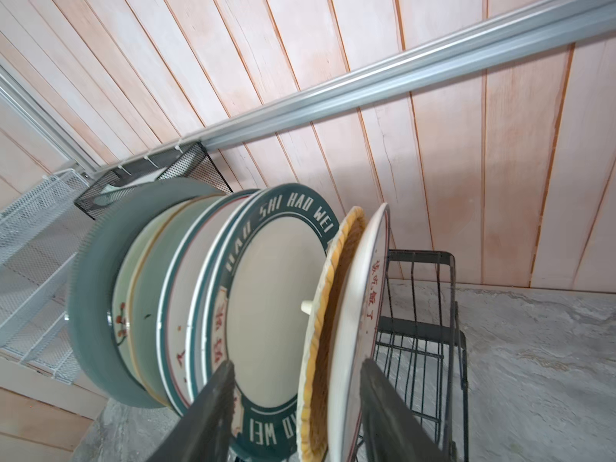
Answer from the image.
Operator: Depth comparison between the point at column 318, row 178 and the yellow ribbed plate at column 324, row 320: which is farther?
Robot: point at column 318, row 178
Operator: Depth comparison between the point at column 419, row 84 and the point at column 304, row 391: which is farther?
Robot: point at column 419, row 84
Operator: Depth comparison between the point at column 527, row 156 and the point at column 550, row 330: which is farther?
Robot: point at column 550, row 330
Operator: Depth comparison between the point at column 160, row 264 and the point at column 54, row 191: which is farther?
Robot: point at column 54, row 191
